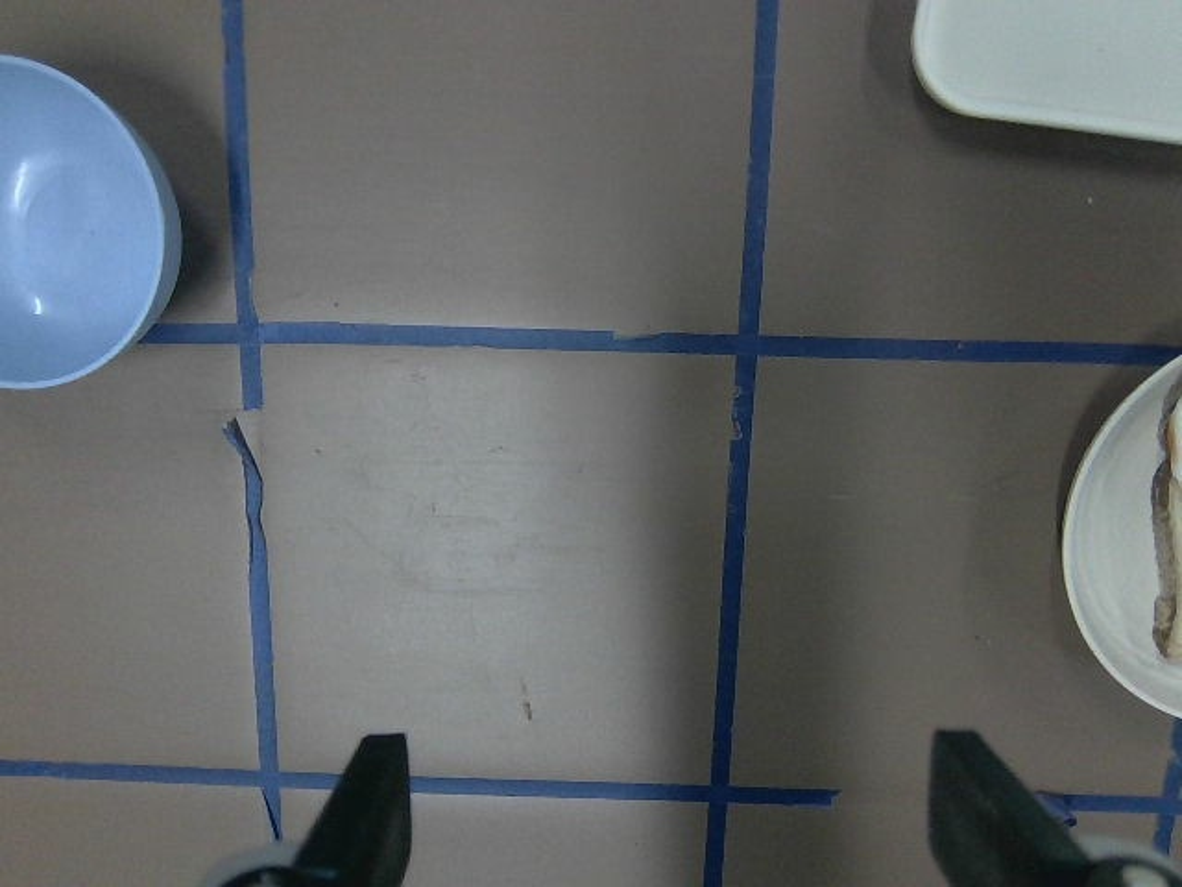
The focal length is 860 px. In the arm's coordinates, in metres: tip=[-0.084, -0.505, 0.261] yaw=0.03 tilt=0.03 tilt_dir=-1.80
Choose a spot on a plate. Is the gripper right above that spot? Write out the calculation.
Plate: at (1110, 558)
Spot straight below the gripper: (629, 481)
Offset right in the picture ≈ 0.241 m
Offset up in the picture ≈ -0.042 m
Picture right, in the arm's axes = (cos(yaw), sin(yaw)) = (cos(0.03), sin(0.03)) = (1.000, 0.030)
Picture up, in the arm's axes = (-sin(yaw), cos(yaw)) = (-0.030, 1.000)
Move = offset right * picture right + offset up * picture up = 0.241 * (1.000, 0.030) + (-0.042) * (-0.030, 1.000) = (0.242, -0.035) m
New position = tip + move = (-0.084, -0.505) + (0.242, -0.035) = (0.158, -0.540) m
Length of the move = sqrt(0.242^2 + (-0.035)^2) = 0.245 m
Lined up (within 0.02 m)? 0.245 >= 0.02, so no
